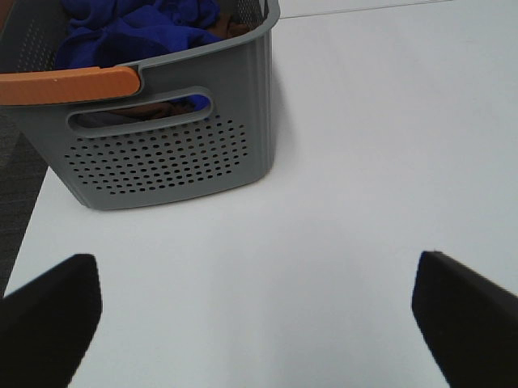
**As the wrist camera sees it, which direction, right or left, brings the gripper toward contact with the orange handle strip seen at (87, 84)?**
Left

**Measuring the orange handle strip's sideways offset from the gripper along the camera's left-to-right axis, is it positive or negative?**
Negative

